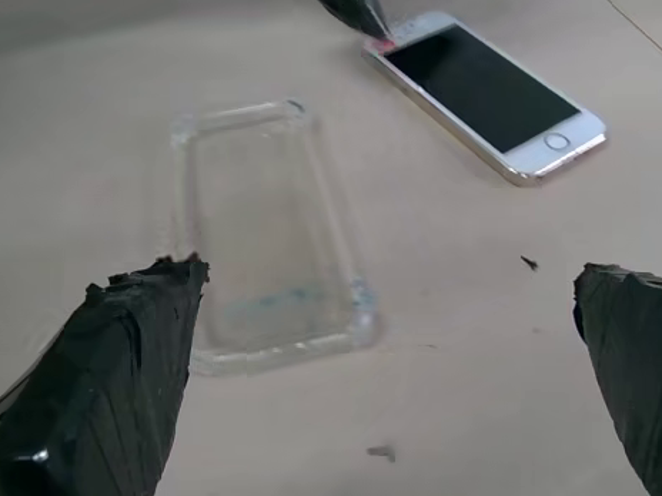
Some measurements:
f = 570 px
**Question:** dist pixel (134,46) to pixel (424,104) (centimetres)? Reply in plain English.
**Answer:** Straight-line distance, pixel (134,46) to pixel (424,104): 15.2 cm.

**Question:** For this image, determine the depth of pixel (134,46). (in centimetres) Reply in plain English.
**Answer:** Relative to the camera, pixel (134,46) sits at a depth of 28.5 cm.

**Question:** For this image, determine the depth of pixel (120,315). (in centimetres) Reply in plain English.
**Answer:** Judging by eye, pixel (120,315) is 7.3 cm from the camera.

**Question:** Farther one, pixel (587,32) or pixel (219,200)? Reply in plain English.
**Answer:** Looking at pixel (587,32) and pixel (219,200), the one further back is pixel (587,32).

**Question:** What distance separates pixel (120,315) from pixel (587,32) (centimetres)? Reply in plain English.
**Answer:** Going straight from pixel (120,315) to pixel (587,32) covers 29.5 cm.

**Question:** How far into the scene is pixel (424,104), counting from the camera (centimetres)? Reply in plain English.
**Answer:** Pixel (424,104) lies at roughly 25.5 cm from the camera.

